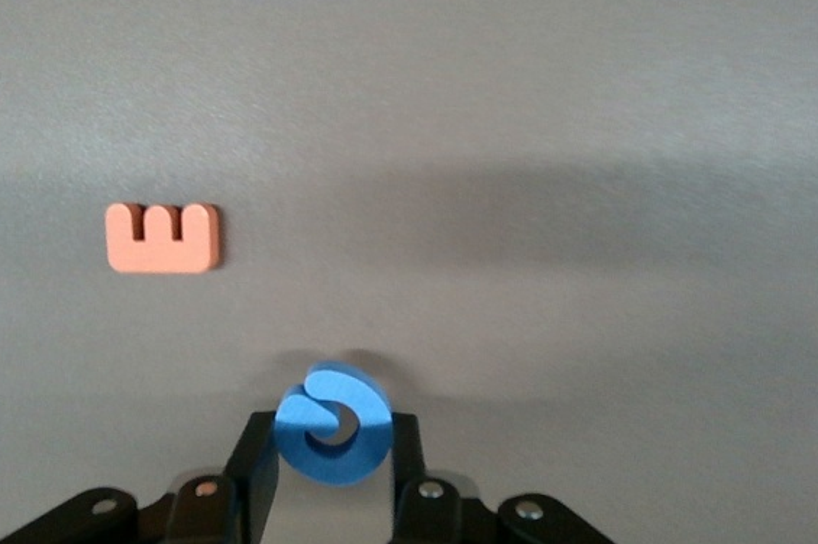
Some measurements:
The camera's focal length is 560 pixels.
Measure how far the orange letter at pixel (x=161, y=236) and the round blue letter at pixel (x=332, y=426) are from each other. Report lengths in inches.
2.9 in
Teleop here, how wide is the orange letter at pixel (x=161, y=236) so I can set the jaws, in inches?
0.8 in
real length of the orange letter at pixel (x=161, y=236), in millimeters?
34 mm
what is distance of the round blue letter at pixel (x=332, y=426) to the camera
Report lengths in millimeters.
151 mm
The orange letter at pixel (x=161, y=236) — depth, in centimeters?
16.4 cm
